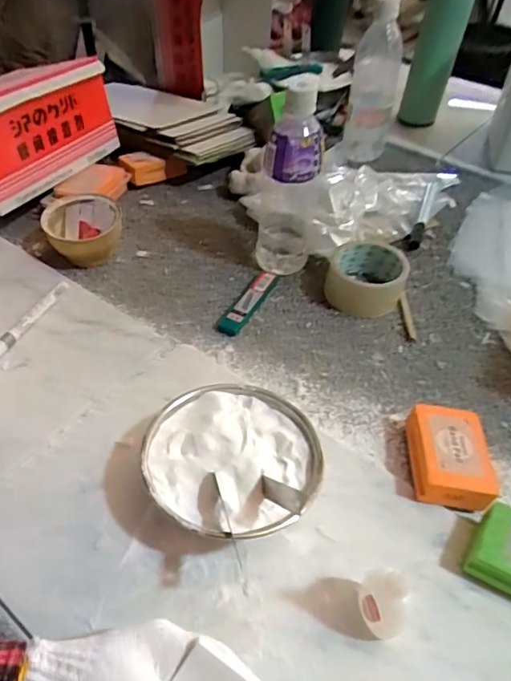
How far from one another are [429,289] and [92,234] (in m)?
0.426

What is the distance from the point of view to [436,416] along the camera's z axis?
0.483 metres

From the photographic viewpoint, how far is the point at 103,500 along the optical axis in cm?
42.2

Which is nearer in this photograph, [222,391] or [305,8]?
[222,391]

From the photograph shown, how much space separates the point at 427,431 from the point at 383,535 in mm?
106

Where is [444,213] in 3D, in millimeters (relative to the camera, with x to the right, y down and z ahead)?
(260, -171, 785)

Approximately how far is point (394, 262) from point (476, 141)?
43.7 centimetres

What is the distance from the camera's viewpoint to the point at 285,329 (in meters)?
0.604

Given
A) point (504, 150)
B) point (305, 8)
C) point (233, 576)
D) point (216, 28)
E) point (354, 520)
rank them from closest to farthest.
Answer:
1. point (233, 576)
2. point (354, 520)
3. point (504, 150)
4. point (216, 28)
5. point (305, 8)

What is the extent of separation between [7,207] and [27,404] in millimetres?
306

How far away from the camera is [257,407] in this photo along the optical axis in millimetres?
451

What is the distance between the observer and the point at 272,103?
0.800 metres

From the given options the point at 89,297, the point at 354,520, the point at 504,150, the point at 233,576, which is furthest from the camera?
the point at 504,150

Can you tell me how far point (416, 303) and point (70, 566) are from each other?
489 millimetres

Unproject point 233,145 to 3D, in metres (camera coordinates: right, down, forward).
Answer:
(-0.038, -0.293, 0.840)

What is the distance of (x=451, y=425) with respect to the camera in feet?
1.565

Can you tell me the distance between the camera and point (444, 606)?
0.383m

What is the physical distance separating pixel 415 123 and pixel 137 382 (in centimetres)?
71.6

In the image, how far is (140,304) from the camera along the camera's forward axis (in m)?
0.618

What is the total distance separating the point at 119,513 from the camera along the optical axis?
0.413 m

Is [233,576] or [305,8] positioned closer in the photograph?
[233,576]

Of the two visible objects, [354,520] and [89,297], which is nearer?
[354,520]

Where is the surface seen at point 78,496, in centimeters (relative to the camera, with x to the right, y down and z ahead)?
(-15.7, 13.9, 42.2)
